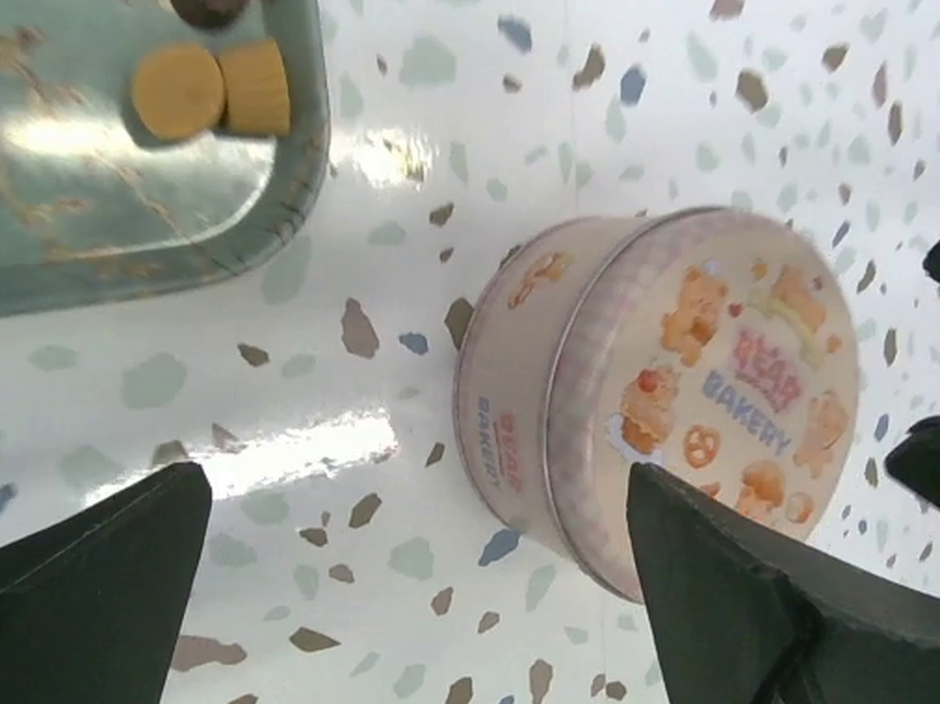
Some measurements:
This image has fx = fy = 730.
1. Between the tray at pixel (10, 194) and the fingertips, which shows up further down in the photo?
the fingertips
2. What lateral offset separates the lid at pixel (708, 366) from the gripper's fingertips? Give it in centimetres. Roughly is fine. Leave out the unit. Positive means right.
9
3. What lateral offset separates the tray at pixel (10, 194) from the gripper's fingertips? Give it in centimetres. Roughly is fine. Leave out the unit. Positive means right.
-11
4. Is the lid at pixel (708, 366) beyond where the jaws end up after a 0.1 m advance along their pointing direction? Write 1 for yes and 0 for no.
0
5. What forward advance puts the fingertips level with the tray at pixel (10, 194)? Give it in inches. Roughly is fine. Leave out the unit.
3
